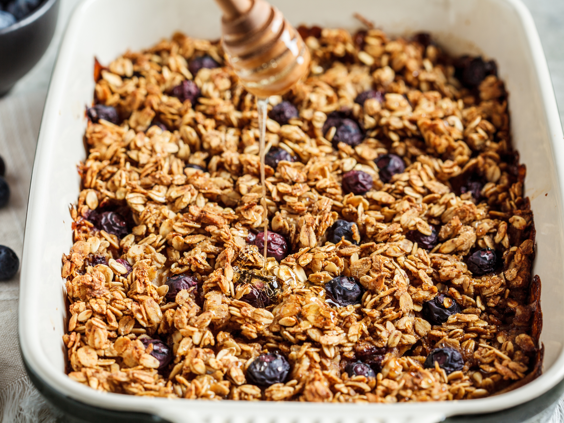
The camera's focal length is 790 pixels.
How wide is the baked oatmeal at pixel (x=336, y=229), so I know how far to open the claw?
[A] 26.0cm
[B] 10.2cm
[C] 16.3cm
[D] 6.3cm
C
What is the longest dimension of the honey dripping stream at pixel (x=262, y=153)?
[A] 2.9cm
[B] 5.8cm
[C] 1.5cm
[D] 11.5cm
B
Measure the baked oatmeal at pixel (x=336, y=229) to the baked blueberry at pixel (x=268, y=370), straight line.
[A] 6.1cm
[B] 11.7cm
A
